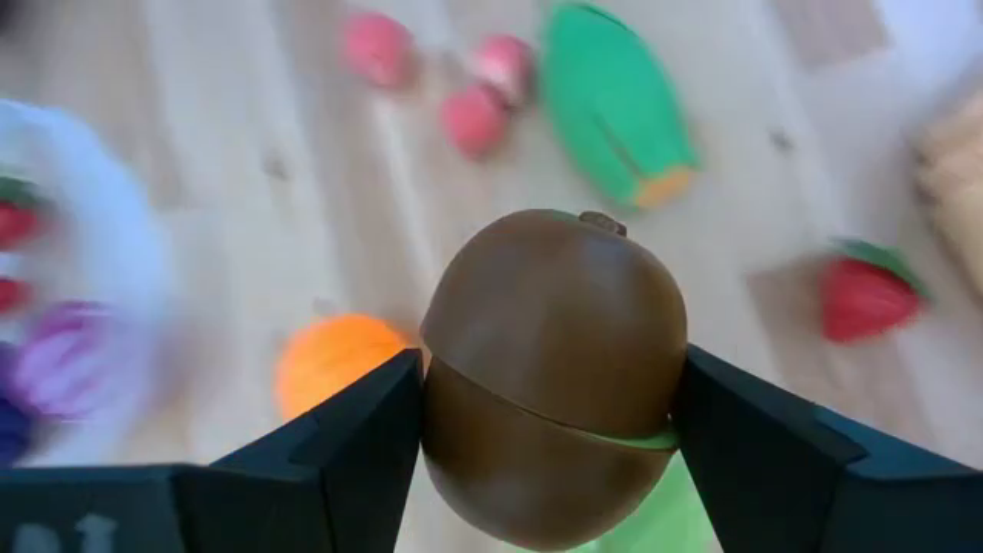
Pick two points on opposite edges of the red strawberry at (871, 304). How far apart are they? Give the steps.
Actual span ≈ 2.6 cm
Opposite edges: (869, 265), (873, 335)
Span in pixels = √((873 - 869)² + (335 - 265)²) = 70 px
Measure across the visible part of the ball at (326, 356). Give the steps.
Actual span ≈ 4.7 cm
Opposite edges: (276, 390), (381, 321)
Span in pixels = √((381 - 276)² + (390 - 321)²) = 126 px
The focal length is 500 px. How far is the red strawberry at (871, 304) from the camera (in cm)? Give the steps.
Depth = focal length × actual span / span in pixels = 500 × 2.6 / 70 = 18.6 cm
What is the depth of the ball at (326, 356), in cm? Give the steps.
Depth = focal length × actual span / span in pixels = 500 × 4.7 / 126 = 18.7 cm
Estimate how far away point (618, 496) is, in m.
0.09
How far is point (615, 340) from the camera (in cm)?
8.1
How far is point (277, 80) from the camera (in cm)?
25.1
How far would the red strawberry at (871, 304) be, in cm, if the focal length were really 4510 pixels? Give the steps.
Depth = focal length × actual span / span in pixels = 4510 × 2.6 / 70 = 167.5 cm
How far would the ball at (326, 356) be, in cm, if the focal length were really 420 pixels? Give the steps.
Depth = focal length × actual span / span in pixels = 420 × 4.7 / 126 = 15.7 cm
